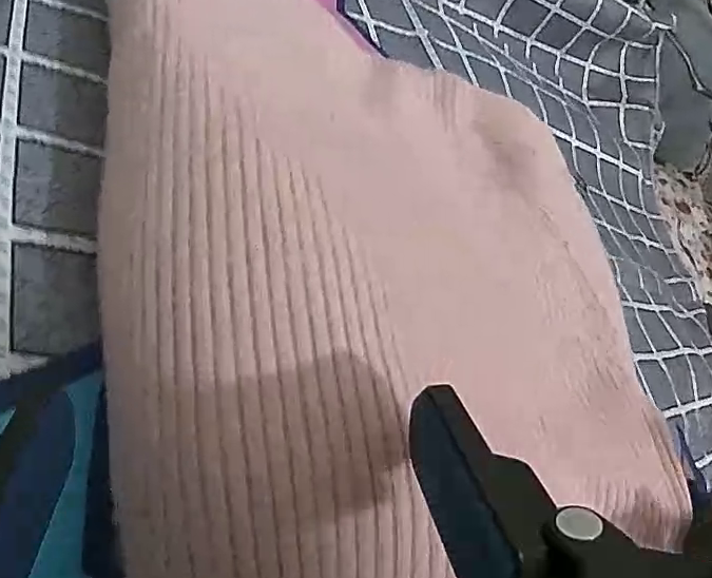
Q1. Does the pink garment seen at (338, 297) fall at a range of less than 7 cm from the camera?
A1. No.

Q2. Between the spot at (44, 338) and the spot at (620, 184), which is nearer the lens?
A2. That would be the spot at (44, 338).

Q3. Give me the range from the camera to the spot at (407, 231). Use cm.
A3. It's about 19.1 cm away.

